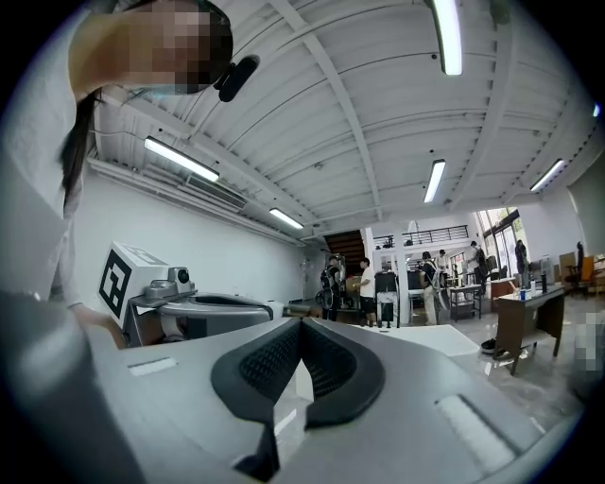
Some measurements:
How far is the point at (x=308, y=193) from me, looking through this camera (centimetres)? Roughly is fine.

282 centimetres

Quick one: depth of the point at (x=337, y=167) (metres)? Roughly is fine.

2.11 metres

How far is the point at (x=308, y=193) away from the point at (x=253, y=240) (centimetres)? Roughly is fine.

212 centimetres

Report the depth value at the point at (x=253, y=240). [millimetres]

3974 millimetres

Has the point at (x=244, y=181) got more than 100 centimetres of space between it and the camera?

yes

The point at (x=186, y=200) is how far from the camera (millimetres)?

2219 millimetres

